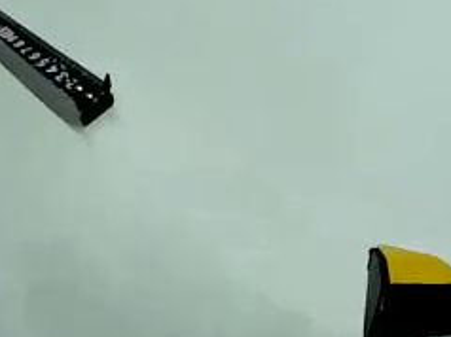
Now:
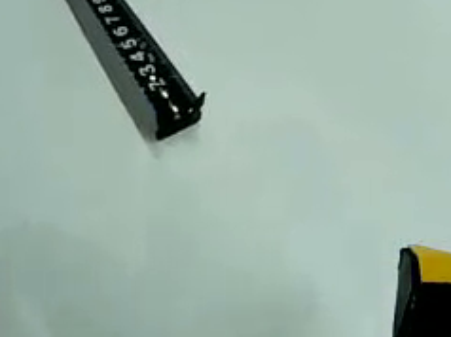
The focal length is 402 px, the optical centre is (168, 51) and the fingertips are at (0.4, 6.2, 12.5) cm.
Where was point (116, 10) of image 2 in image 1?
[28, 42]
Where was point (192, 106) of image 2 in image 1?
[103, 89]
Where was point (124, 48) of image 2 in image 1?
[40, 66]
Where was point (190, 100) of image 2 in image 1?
[99, 85]
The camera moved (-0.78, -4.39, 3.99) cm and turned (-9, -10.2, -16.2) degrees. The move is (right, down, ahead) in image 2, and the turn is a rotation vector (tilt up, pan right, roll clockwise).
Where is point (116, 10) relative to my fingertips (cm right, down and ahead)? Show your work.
Match in image 1: (28, 42)
Lens distortion: small
Without the rotation = (28, 42) rotated by (9, 10.2, 16.2) degrees = (118, -48)
Parallax in y = -48 - 10 = -58 px
Pixels from centre = -48 - 51 = -99 px
Depth = (focal length * move down - pixels from centre * move ahead) / parallax = (402 * (-4.39) - (-99) * 3.99) / (-58) = (-1764.78 - (-395.01)) / (-58) = -1369.77 / (-58) = 23.6 cm
Right of the camera = (x - centre x) * depth / focal length = (116 - 168) * 23.6 / 402 = -3.1 cm
Down from the camera = (y - centre y) * depth / focal length = (10 - 51) * 23.6 / 402 = -2.4 cm
From the fingertips = (right, down, depth) - fingertips = (-3.1, -2.4, 23.6) - (0.4, 6.2, 12.5) = (-3.5, -8.6, 11.1) cm
Would closing now pinch that exact spot? no
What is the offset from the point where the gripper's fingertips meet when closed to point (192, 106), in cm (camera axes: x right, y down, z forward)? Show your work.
Match in image 1: (103, 89)
Lens distortion: small
Without the rotation = (103, 89) rotated by (9, 10.2, 16.2) degrees = (175, 17)
Parallax in y = 17 - 106 = -89 px
Pixels from centre = 17 - 51 = -34 px
Depth = (focal length * move down - pixels from centre * move ahead) / parallax = (402 * (-4.39) - (-34) * 3.99) / (-89) = (-1764.78 - (-135.66)) / (-89) = -1629.12 / (-89) = 18.3 cm
Right of the camera = (x - centre x) * depth / focal length = (192 - 168) * 18.3 / 402 = 1.1 cm
Down from the camera = (y - centre y) * depth / focal length = (106 - 51) * 18.3 / 402 = 2.5 cm
From the fingertips = (right, down, depth) - fingertips = (1.1, 2.5, 18.3) - (0.4, 6.2, 12.5) = (0.7, -3.7, 5.8) cm
Would closing now pinch that exact spot? no
